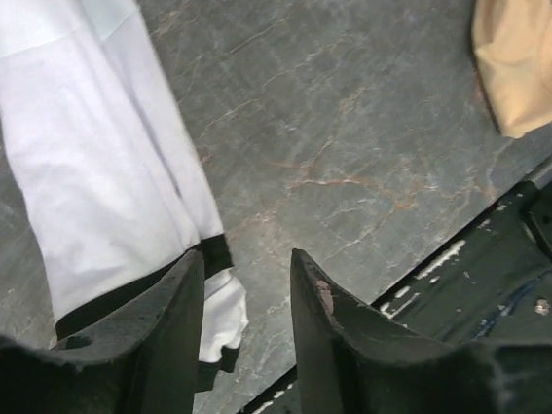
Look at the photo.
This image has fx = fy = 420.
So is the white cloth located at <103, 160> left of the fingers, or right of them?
Left.
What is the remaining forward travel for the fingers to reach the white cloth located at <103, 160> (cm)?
Approx. 8.6 cm.
